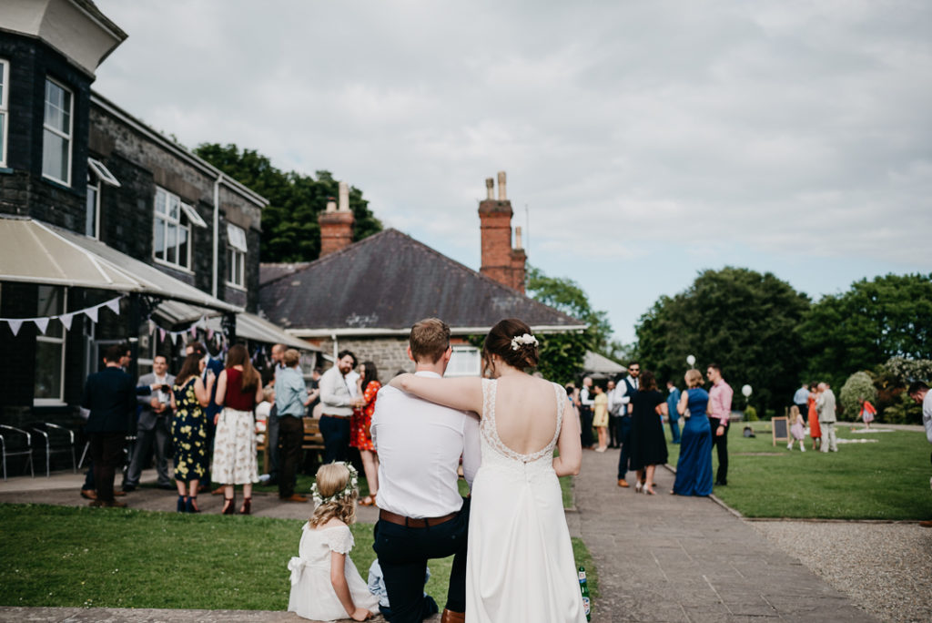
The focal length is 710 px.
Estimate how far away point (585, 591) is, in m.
3.629
